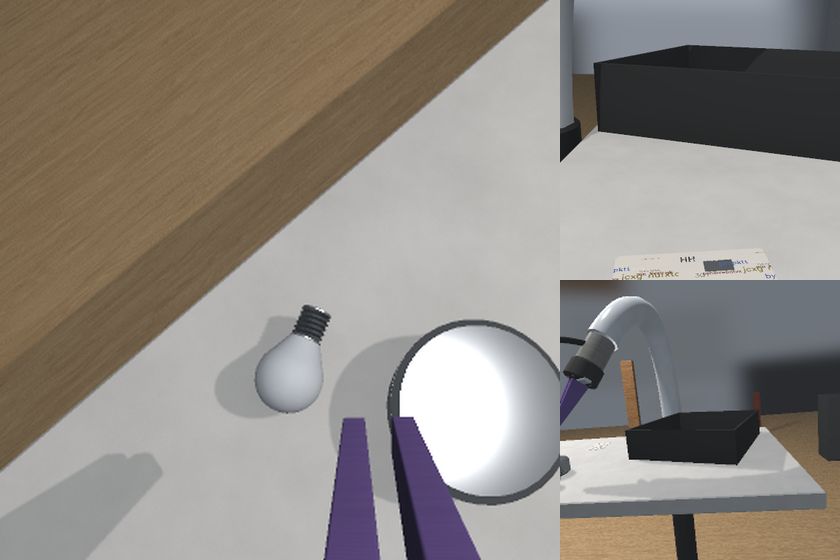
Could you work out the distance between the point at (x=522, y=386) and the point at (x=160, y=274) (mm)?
869 mm

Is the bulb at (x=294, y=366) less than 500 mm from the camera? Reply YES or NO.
YES

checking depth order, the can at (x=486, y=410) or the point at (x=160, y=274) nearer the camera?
The can at (x=486, y=410)

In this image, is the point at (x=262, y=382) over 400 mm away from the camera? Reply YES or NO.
NO

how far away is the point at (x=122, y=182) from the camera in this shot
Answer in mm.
1089 mm

